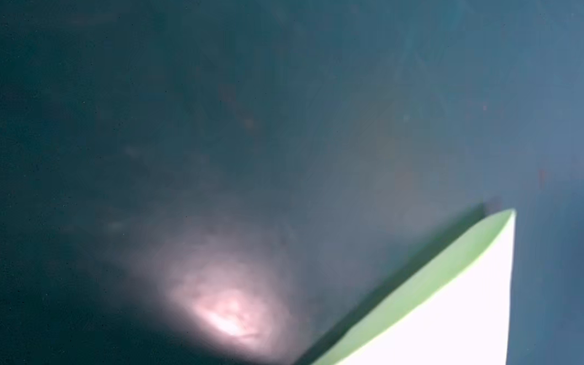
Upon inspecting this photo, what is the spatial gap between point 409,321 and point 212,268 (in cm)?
5.2

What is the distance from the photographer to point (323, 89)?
0.067 m

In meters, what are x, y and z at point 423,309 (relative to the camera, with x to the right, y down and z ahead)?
(0.034, 0.031, 0.090)

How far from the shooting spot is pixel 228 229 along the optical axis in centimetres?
6.3

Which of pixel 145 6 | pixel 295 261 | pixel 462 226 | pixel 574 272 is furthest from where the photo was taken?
pixel 574 272

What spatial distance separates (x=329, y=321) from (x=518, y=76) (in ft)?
0.282

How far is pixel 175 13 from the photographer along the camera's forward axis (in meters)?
0.053

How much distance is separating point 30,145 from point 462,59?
3.31 inches

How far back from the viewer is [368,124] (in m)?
0.074

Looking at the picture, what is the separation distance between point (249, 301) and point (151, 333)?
0.016 meters

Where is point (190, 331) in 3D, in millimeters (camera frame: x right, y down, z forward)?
(-16, 23, 63)

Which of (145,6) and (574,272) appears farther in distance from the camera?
(574,272)

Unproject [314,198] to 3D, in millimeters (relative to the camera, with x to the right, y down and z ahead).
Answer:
(5, 3, 71)

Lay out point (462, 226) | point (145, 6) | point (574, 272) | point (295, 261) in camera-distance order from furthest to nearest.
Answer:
point (574, 272) > point (462, 226) > point (295, 261) > point (145, 6)

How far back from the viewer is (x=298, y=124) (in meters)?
0.066

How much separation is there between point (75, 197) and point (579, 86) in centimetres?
16.2

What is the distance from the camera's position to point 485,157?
0.102m

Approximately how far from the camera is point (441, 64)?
0.083 meters

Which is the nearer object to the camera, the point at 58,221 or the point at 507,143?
the point at 58,221

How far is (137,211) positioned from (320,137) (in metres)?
0.032

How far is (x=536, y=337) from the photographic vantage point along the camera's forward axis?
161mm

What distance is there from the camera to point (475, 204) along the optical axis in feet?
0.339
